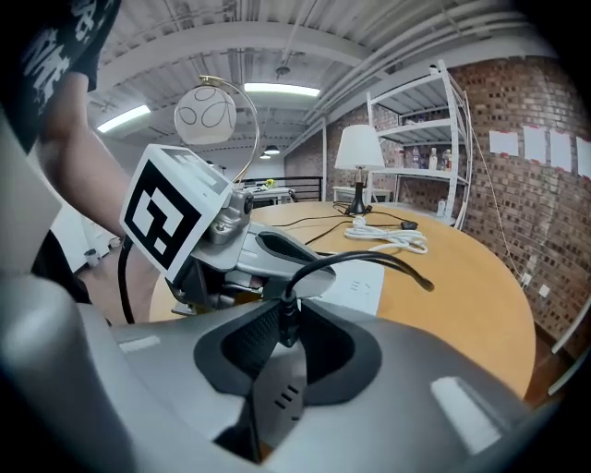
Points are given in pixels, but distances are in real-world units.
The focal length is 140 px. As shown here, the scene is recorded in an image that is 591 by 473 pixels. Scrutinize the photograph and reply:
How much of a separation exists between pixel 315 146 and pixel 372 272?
397.5 cm

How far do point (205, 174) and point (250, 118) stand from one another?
421.5cm

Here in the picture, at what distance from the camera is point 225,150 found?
423.0 cm

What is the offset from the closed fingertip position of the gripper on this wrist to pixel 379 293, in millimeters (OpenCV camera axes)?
(99, 12, 25)

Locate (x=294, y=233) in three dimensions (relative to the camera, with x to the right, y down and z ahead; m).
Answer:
(-0.002, -0.001, 0.365)

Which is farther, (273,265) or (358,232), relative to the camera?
(358,232)

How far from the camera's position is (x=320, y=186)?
132.94 inches

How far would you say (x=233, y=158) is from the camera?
4.36 m

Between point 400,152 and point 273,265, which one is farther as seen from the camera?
point 400,152

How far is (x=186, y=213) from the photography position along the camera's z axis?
2.52 inches

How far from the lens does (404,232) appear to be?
0.876 feet

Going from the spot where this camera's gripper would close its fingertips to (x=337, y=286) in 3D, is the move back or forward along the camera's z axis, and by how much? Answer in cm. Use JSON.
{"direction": "forward", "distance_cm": 4.0}

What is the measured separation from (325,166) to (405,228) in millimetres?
3222

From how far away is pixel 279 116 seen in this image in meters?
2.94

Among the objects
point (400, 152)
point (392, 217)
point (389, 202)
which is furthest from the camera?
point (389, 202)

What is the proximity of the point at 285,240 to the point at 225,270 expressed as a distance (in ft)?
0.26

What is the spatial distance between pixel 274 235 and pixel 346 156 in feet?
1.58

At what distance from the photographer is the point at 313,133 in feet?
10.62

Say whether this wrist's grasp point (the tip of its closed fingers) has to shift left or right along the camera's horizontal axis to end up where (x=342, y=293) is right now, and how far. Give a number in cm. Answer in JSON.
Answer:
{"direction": "right", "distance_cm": 5.7}

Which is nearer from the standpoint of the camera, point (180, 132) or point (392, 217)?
point (180, 132)

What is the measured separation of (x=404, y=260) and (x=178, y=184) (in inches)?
12.88

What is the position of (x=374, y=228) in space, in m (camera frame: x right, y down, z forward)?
(0.192, -0.012, 0.309)

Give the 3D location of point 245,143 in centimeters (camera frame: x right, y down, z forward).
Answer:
(-173.2, -314.3, 421.6)

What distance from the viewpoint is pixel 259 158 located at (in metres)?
4.52

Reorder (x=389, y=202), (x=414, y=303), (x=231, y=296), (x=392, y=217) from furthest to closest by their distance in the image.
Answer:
(x=389, y=202) > (x=392, y=217) > (x=414, y=303) > (x=231, y=296)

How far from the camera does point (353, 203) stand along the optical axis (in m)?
0.56

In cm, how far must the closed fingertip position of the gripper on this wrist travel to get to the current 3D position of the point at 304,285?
1.8
